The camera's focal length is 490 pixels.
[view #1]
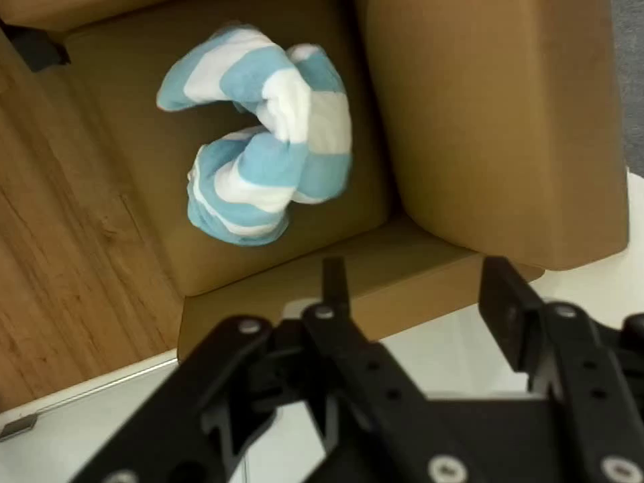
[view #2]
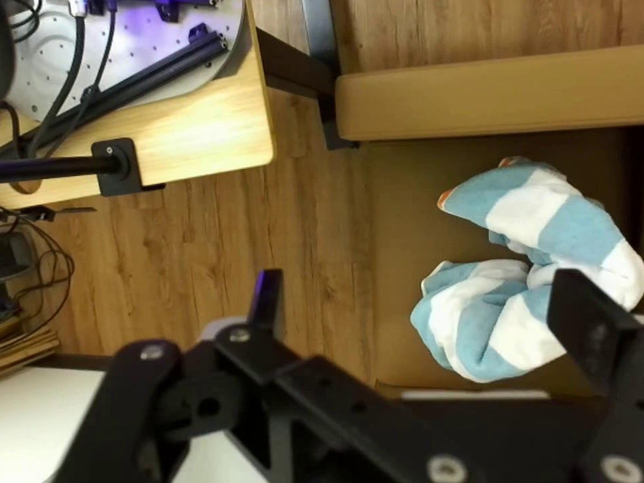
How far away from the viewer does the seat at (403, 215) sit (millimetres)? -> About 994 mm.
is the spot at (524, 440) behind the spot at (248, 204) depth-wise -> No.
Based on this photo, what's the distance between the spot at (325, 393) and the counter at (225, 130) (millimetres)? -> About 683 mm.
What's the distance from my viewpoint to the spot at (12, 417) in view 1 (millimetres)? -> About 1616 mm.
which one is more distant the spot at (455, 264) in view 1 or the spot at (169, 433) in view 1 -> The spot at (455, 264) in view 1.
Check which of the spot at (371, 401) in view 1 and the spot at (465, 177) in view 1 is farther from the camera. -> The spot at (465, 177) in view 1.
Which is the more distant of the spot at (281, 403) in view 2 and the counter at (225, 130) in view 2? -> The counter at (225, 130) in view 2.
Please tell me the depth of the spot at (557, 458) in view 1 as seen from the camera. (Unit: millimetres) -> About 82 mm.
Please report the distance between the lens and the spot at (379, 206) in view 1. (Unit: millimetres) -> About 1043 mm.
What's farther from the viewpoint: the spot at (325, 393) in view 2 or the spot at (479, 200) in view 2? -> The spot at (479, 200) in view 2.
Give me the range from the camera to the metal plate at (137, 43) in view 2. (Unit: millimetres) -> About 708 mm.
